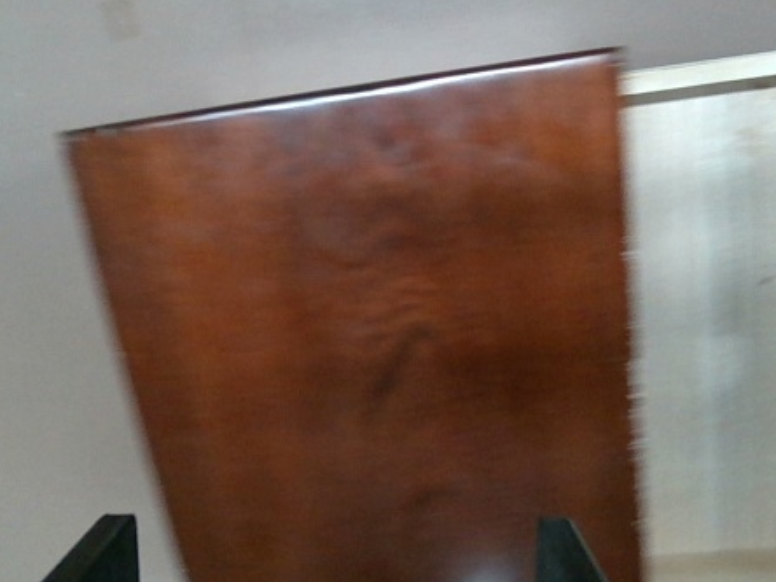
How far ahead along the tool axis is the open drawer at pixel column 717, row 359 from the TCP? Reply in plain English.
The fingertips would draw level with the open drawer at pixel column 717, row 359 after a forward move of 23.2 cm.

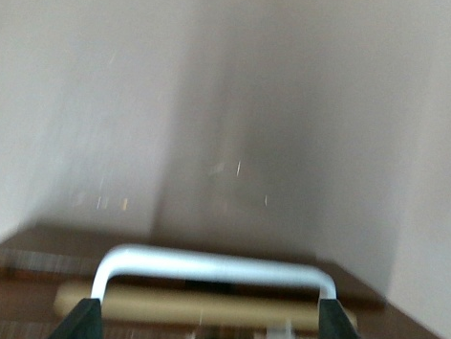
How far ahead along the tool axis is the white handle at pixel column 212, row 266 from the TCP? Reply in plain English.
The fingertips would draw level with the white handle at pixel column 212, row 266 after a forward move of 7.8 cm.

